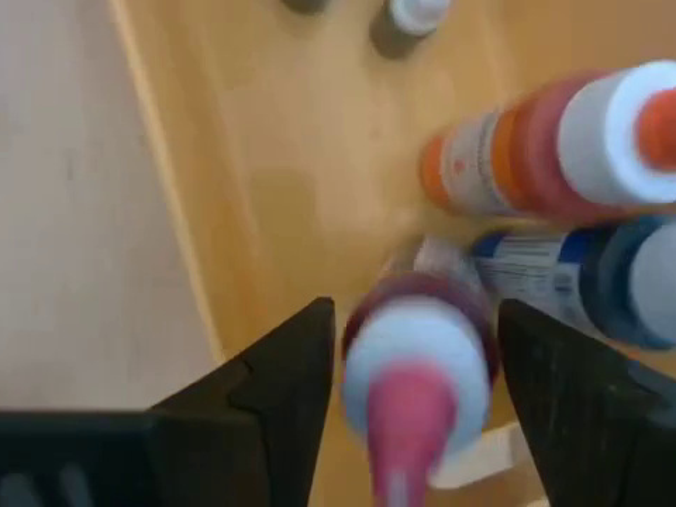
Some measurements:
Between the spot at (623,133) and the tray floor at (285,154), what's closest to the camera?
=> Looks like the spot at (623,133).
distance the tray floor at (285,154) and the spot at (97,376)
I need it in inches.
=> Around 4.1in.
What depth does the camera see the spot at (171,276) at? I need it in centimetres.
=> 16.9cm or so.
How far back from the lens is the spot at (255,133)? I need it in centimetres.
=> 16.8cm or so.
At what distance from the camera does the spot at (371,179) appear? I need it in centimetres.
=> About 17.5cm from the camera.
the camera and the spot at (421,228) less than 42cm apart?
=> Yes
